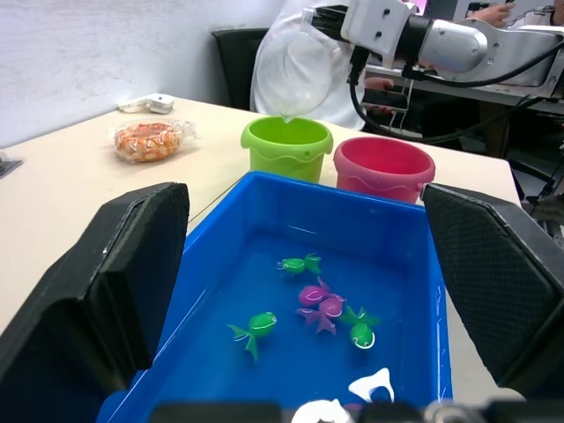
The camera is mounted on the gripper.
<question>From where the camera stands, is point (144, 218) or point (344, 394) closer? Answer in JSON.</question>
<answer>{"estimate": "point (144, 218)"}</answer>
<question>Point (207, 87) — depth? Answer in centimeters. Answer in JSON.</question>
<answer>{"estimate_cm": 95.1}</answer>
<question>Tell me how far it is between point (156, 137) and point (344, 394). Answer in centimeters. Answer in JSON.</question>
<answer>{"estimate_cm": 43.7}</answer>
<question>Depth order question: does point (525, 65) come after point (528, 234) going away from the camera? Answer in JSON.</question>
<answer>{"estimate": true}</answer>
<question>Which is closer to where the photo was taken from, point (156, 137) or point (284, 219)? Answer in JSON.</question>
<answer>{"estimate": "point (284, 219)"}</answer>
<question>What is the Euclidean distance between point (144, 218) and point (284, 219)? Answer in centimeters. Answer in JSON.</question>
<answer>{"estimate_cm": 27.7}</answer>
